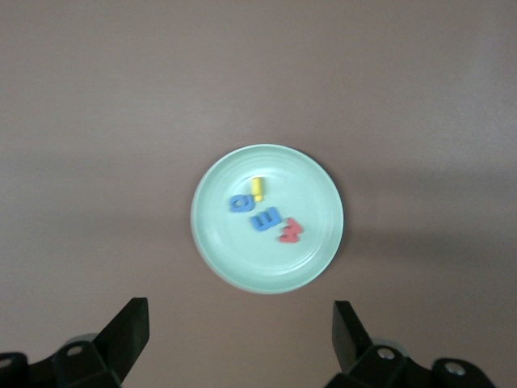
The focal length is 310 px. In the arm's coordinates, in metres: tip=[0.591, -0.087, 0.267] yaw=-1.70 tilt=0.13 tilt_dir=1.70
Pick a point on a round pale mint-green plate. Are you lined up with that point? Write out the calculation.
Round pale mint-green plate: at (250, 258)
Spot straight below the gripper: (279, 219)
Error right in the image ≈ -0.041 m
Error up in the image ≈ -0.058 m
Image right, in the arm's axes = (cos(yaw), sin(yaw)) = (cos(-1.70), sin(-1.70)) = (-0.129, -0.992)
Image up, in the arm's axes = (-sin(yaw), cos(yaw)) = (0.992, -0.129)
Move = error right × image right + error up × image up = -0.041 × (-0.129, -0.992) + (-0.058) × (0.992, -0.129) = (-0.052, 0.048) m
New position = tip + move = (0.591, -0.087) + (-0.052, 0.048) = (0.539, -0.039) m
Distance to move = √((-0.052)² + 0.048²) = 0.071 m
Lined up (within 0.02 m)? 0.071 ≥ 0.02, so no
